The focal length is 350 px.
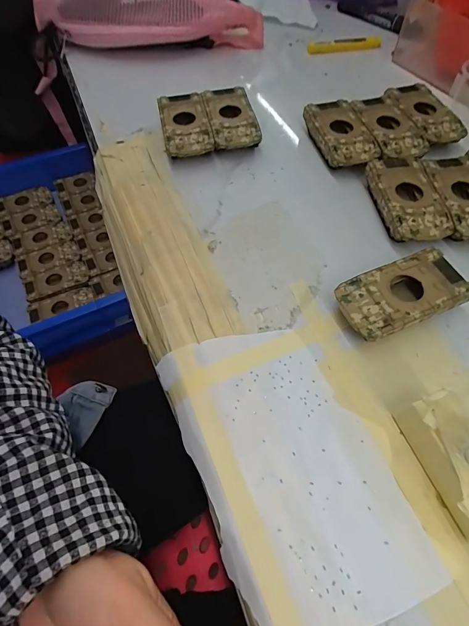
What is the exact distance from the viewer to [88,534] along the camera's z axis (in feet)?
0.663

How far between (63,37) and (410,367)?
0.603m

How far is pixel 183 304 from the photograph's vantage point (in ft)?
0.916

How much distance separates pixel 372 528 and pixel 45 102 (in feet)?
2.655

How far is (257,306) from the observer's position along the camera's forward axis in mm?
287

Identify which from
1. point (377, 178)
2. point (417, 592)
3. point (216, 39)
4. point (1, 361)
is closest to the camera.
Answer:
point (417, 592)

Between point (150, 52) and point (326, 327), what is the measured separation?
47.5 cm

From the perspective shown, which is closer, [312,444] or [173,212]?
[312,444]

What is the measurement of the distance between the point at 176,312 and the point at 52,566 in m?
0.169

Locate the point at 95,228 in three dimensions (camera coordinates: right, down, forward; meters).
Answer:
(-0.244, -0.149, 0.622)

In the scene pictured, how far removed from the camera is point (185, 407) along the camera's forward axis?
25.0cm

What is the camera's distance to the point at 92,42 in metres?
0.491

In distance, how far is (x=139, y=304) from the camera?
29.3 centimetres

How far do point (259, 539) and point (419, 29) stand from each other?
652 mm

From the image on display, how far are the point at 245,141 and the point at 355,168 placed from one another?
0.381 feet

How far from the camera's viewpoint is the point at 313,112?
381 mm

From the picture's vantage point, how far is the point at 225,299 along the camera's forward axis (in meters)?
0.289

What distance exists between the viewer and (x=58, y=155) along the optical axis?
644 millimetres

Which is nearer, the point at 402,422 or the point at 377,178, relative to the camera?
the point at 402,422

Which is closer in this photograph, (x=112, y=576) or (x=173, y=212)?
(x=112, y=576)

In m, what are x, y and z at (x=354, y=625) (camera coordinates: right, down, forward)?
(0.063, 0.164, 0.186)

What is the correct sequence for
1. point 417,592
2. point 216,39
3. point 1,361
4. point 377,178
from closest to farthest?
point 417,592 < point 1,361 < point 377,178 < point 216,39

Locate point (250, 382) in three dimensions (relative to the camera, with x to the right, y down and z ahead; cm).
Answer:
(1.1, 5.0, 25.3)
